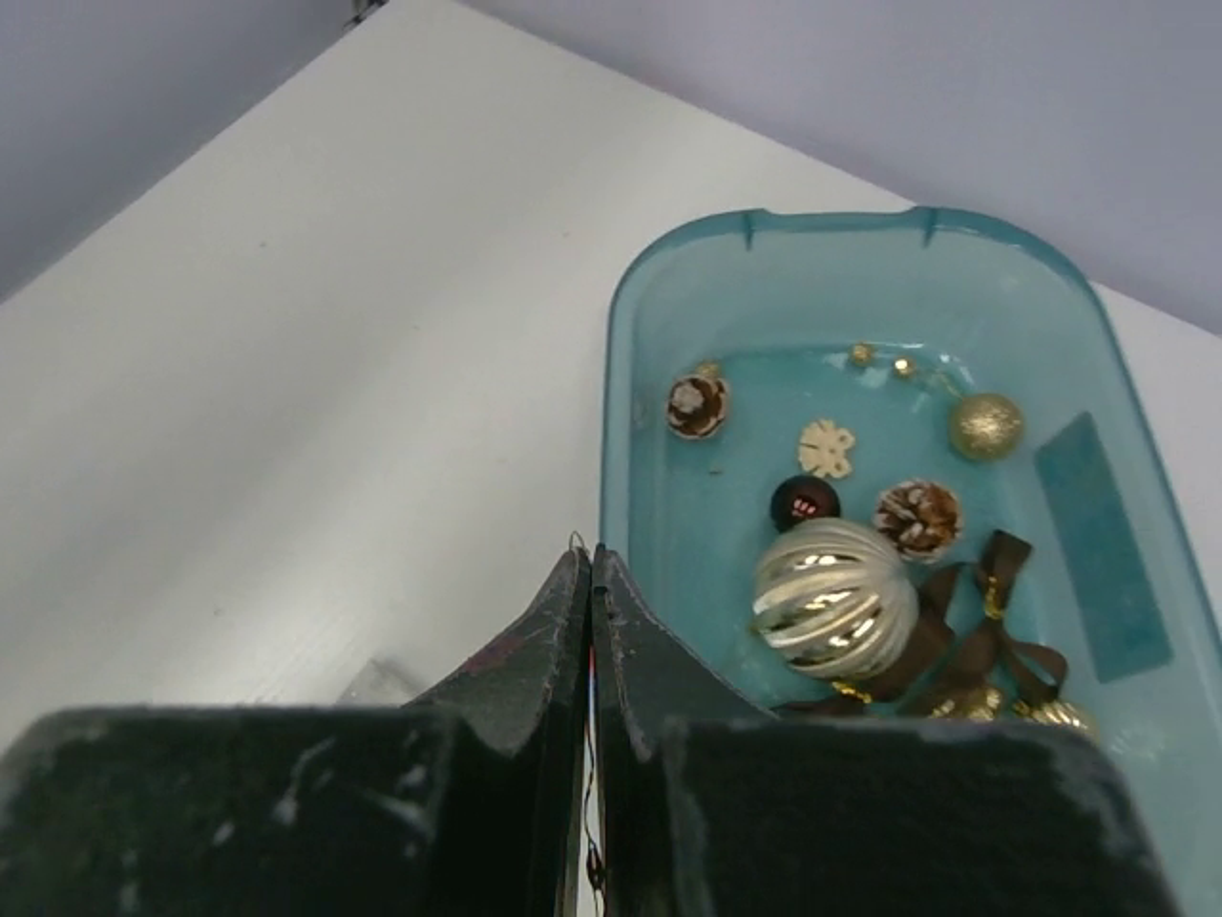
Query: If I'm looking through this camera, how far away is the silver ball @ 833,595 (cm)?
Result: 32.6 cm
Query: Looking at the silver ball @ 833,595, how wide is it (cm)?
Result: 7.1 cm
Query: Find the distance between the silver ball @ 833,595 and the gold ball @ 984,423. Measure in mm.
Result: 155 mm
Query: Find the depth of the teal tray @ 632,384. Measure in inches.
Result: 14.7 in
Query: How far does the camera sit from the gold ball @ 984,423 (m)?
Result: 0.406 m
